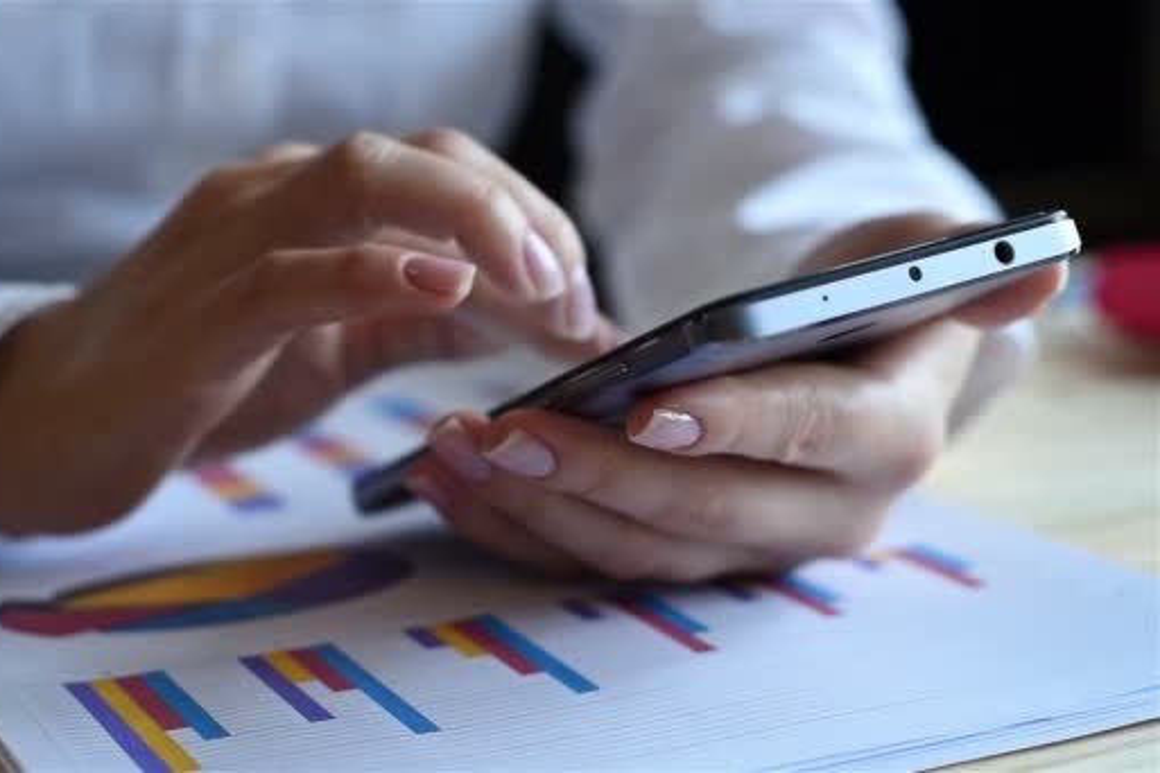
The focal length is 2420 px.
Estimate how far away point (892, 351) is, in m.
0.49
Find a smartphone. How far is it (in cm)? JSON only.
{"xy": [781, 326], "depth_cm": 41.0}
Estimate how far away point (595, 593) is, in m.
0.50
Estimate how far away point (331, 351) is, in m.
0.54
